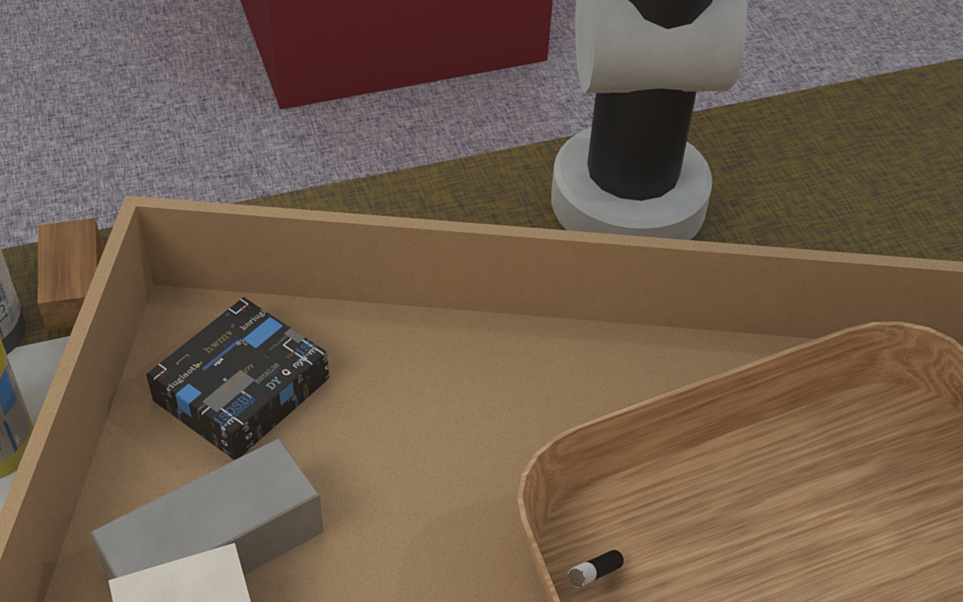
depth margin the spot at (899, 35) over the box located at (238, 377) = 1459mm
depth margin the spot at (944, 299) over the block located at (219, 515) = 117mm
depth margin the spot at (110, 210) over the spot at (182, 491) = 1169mm
